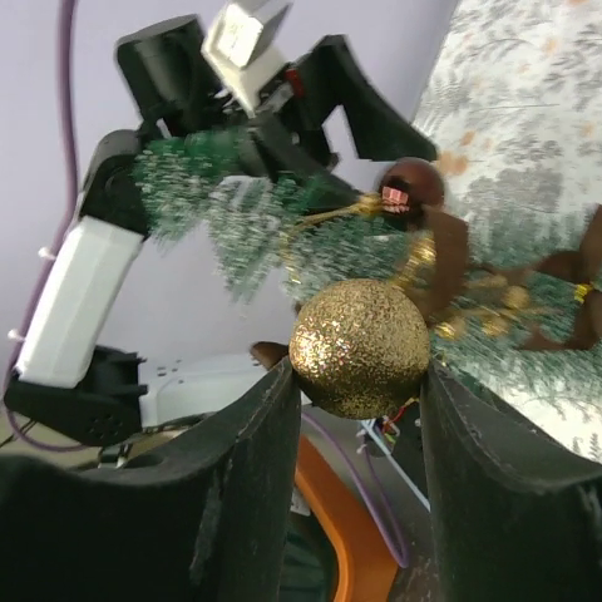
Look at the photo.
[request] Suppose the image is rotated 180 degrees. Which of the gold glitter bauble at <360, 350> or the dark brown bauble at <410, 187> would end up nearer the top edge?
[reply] the gold glitter bauble
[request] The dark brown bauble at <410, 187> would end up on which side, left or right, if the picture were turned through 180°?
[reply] left
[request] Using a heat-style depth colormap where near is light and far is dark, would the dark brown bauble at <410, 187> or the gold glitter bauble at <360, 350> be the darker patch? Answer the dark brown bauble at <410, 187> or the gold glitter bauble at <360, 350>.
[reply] the dark brown bauble
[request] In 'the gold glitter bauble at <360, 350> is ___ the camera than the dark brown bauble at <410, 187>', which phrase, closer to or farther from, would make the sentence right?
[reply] closer to
